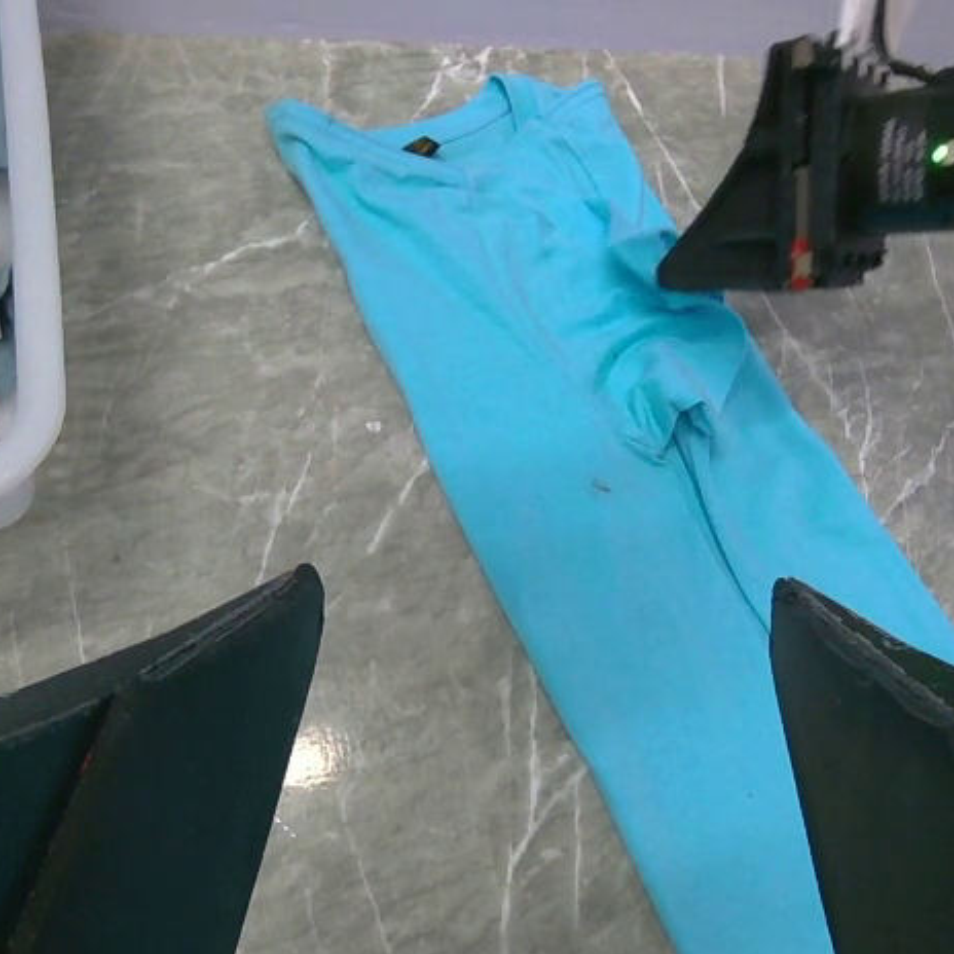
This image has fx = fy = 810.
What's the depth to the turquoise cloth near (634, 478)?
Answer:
about 41.5cm
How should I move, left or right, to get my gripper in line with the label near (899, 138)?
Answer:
right
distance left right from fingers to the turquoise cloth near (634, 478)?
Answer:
right by 3.4cm
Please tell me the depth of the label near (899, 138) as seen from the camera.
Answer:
about 30.7cm
